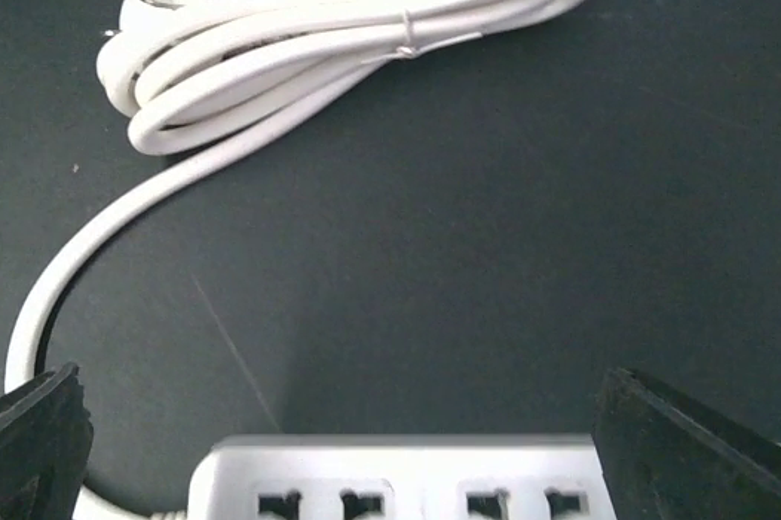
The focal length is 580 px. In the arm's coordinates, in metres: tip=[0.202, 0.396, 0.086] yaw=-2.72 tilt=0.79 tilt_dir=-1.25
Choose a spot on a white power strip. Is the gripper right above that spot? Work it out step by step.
White power strip: pixel (268, 494)
Spot straight below the gripper: (314, 398)
Gap right in the picture: about -0.012 m
Gap up in the picture: about -0.022 m
Picture right, in the arm's axes = (cos(yaw), sin(yaw)) = (cos(-2.72), sin(-2.72)) = (-0.912, -0.409)
Picture up, in the arm's axes = (-sin(yaw), cos(yaw)) = (0.409, -0.912)
Move = gap right * picture right + gap up * picture up = -0.012 * (-0.912, -0.409) + (-0.022) * (0.409, -0.912) = (0.002, 0.025) m
Goal = tip + move = (0.202, 0.396) + (0.002, 0.025) = (0.204, 0.421) m
Distance to move = sqrt(0.002^2 + 0.025^2) = 0.025 m
Lined up (within 0.02 m)? 0.025 >= 0.02, so no
